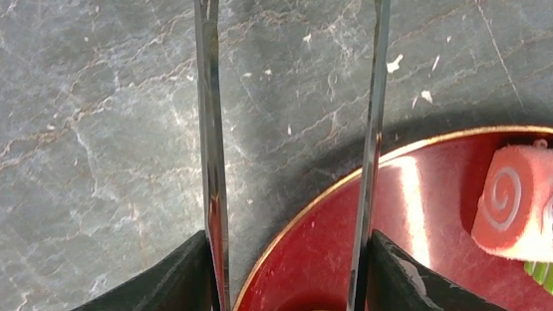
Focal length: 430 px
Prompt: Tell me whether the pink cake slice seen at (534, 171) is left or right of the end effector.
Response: right

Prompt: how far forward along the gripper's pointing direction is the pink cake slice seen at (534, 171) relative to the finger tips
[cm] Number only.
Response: 5.0

